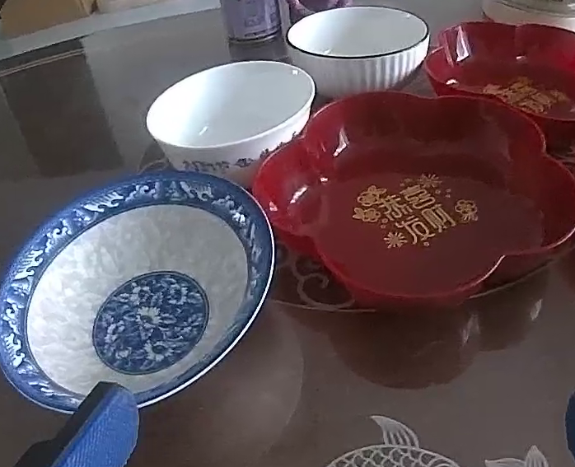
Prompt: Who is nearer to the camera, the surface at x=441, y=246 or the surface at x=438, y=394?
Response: the surface at x=438, y=394

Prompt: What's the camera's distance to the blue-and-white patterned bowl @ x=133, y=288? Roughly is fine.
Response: 28 cm

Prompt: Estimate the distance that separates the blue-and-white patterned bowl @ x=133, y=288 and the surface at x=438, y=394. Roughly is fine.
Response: 18 cm

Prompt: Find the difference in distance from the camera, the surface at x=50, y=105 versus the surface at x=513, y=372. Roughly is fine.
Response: 30 cm

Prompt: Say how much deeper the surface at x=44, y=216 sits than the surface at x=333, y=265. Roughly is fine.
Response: 13 cm

